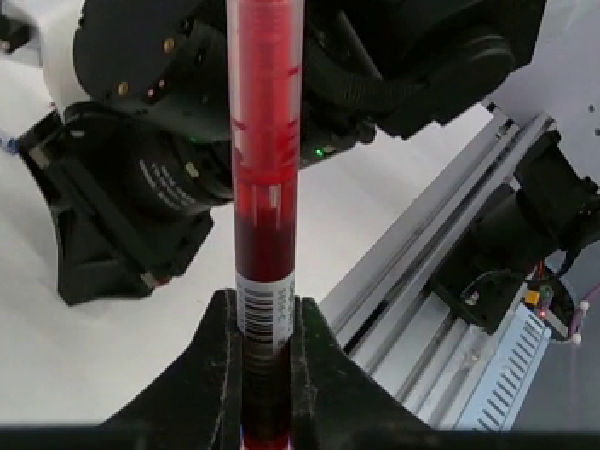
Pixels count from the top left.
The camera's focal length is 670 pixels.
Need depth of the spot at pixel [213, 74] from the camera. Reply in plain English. From where the picture was taken, the spot at pixel [213, 74] is about 22.4 centimeters away.
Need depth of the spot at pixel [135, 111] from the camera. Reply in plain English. From where the picture was taken, the spot at pixel [135, 111] is about 22.5 centimeters away.
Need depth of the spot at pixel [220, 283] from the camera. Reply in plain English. From where the picture was taken, the spot at pixel [220, 283] is about 46.5 centimeters away.
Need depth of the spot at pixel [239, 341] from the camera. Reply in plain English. From where the picture was taken, the spot at pixel [239, 341] is about 11.3 centimeters away.
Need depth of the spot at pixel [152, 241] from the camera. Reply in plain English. From where the picture was taken, the spot at pixel [152, 241] is about 31.9 centimeters away.
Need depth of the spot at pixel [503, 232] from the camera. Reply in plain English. From where the picture was taken, the spot at pixel [503, 232] is about 58.8 centimeters away.
